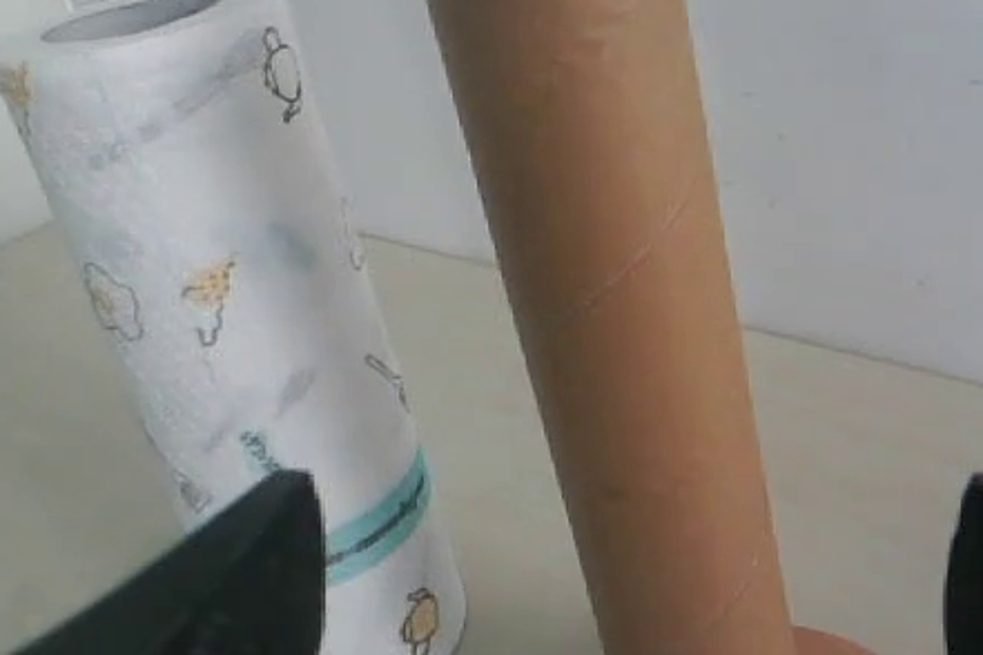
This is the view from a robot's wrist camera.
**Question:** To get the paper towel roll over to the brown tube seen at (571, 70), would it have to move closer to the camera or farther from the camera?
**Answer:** closer

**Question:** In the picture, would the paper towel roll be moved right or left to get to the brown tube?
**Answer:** right

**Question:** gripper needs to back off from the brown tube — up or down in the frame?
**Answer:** down

